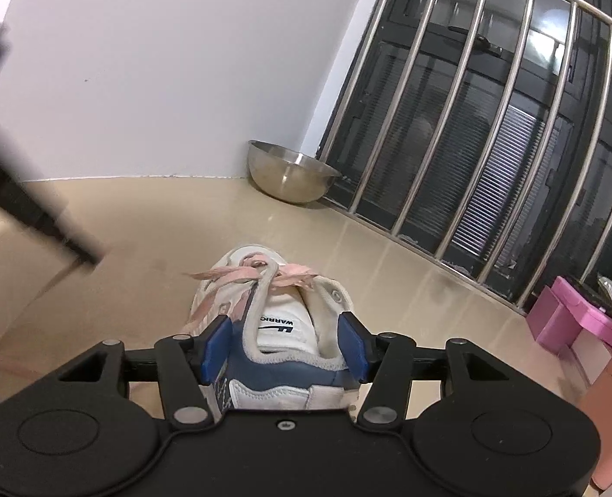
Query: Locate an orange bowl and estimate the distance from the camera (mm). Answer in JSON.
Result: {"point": null, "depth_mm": null}
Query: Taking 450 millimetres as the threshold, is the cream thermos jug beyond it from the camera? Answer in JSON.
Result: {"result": null}
Query: Point to a bowl. Answer in JSON.
Result: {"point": [292, 174]}
